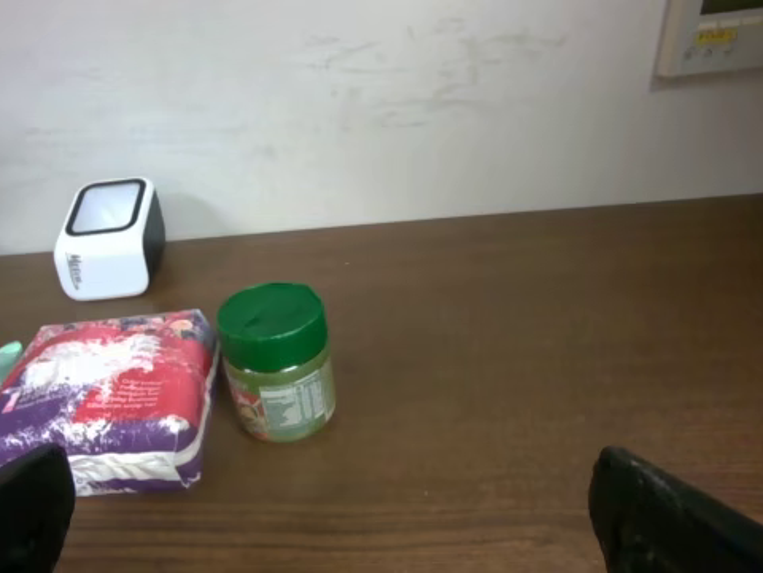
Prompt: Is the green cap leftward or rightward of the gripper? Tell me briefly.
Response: Left.

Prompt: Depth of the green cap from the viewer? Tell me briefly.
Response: Close to 30.5 centimetres.

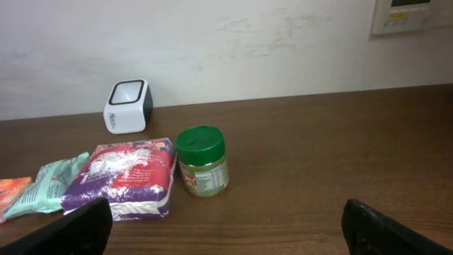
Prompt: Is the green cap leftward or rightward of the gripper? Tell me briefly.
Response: Left.

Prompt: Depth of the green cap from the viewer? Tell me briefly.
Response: Close to 30.6 centimetres.

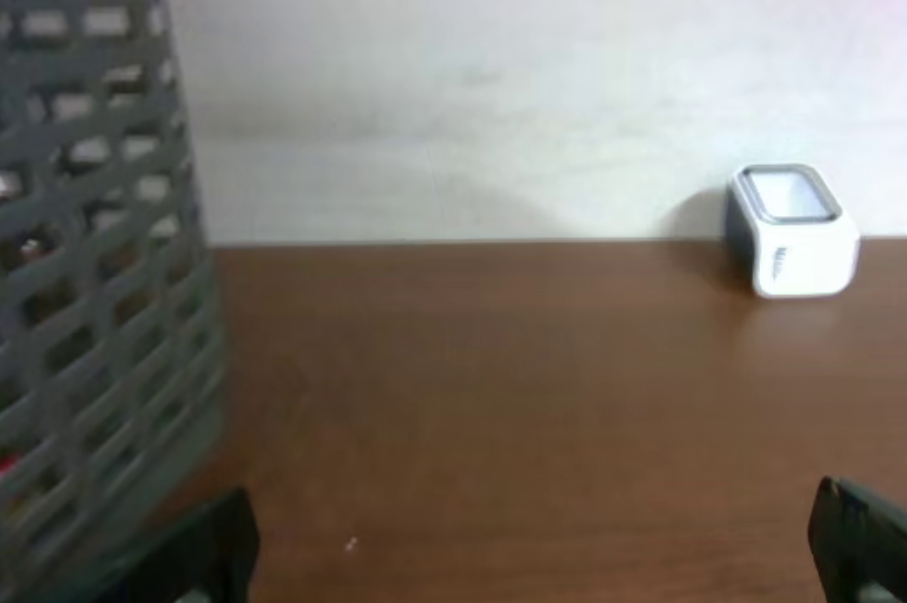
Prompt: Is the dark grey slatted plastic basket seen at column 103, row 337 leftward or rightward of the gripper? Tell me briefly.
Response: Left.

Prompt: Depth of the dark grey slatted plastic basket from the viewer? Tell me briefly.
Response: Close to 23.9 centimetres.

